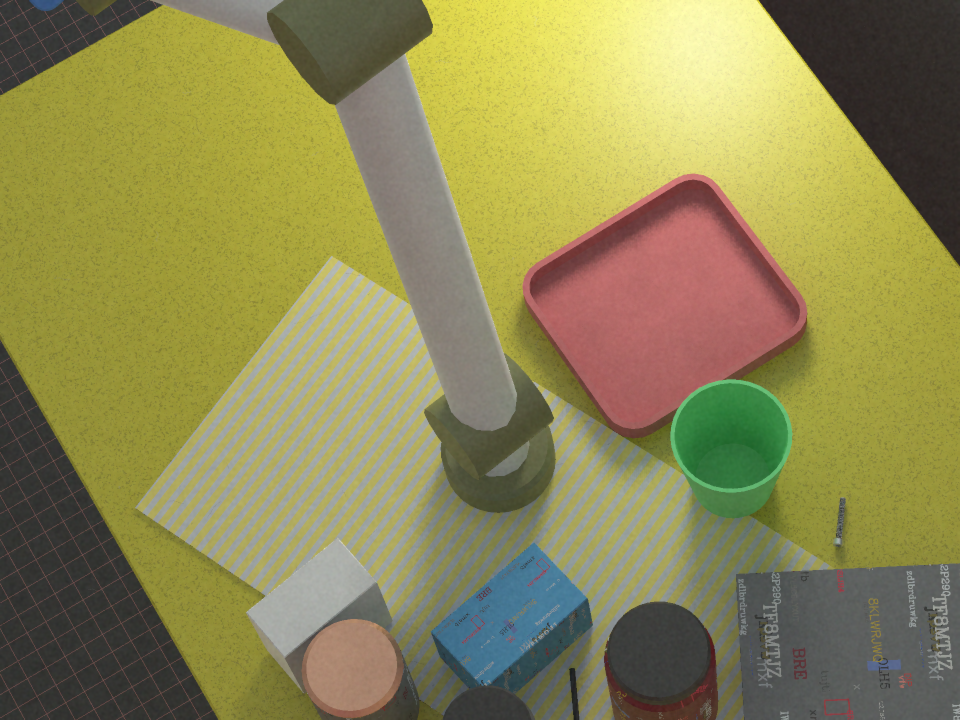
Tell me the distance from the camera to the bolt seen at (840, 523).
210 cm
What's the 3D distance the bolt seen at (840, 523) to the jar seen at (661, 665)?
24 cm
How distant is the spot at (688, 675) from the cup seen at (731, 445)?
27 cm
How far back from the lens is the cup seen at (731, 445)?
214 cm
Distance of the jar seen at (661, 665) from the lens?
193 cm
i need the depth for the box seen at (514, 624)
203 cm
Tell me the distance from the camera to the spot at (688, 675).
193 cm
